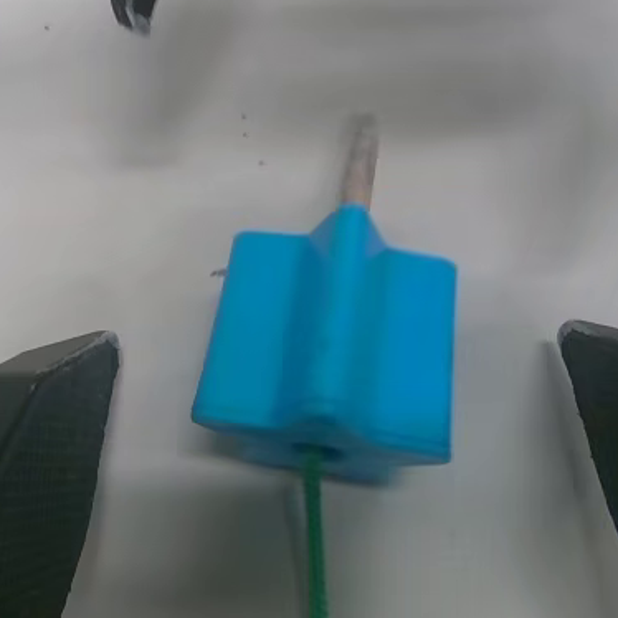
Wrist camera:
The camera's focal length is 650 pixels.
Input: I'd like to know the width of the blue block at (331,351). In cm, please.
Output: approx. 3.2 cm
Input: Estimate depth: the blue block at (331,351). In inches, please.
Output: approx. 3.1 in
